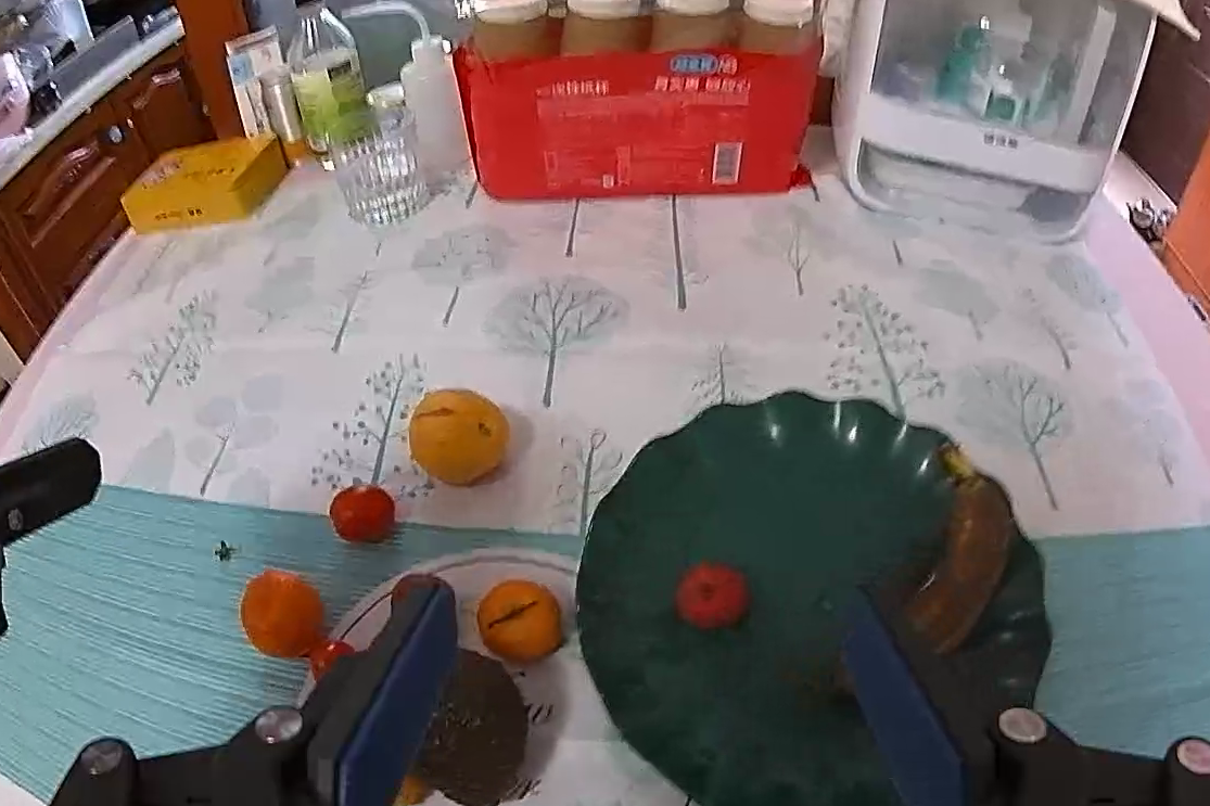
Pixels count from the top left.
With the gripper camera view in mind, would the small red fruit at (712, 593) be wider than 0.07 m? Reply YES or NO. NO
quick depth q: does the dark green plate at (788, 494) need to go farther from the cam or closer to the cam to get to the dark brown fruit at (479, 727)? Closer
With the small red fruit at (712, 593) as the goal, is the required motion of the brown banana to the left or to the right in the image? Left
